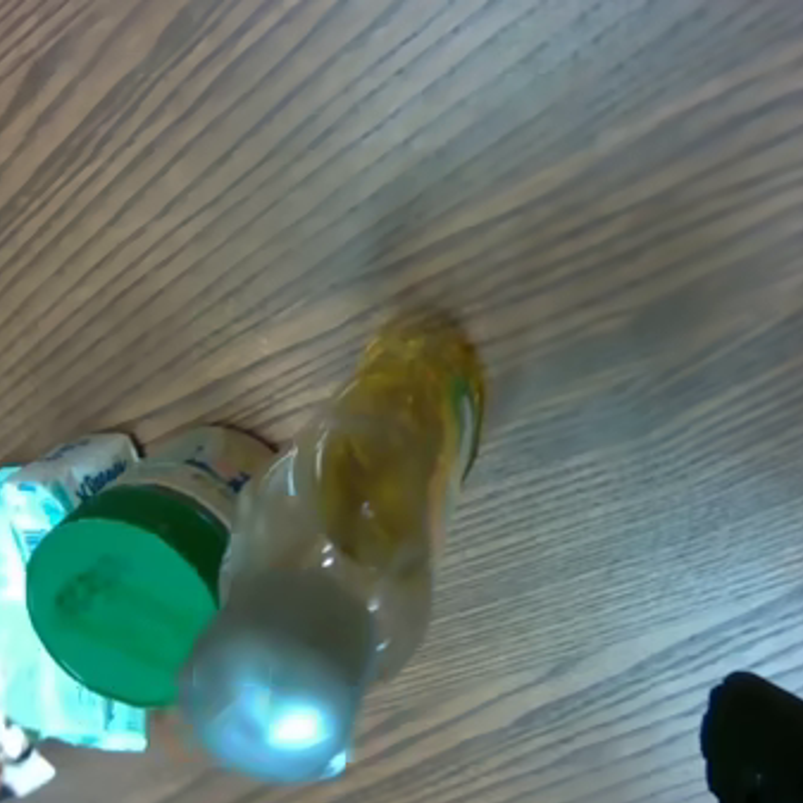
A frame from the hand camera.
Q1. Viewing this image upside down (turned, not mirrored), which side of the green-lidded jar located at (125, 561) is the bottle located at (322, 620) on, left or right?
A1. left

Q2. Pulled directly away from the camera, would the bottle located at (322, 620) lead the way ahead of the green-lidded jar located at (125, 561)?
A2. no

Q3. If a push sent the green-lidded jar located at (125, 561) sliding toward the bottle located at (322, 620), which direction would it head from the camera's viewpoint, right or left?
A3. right

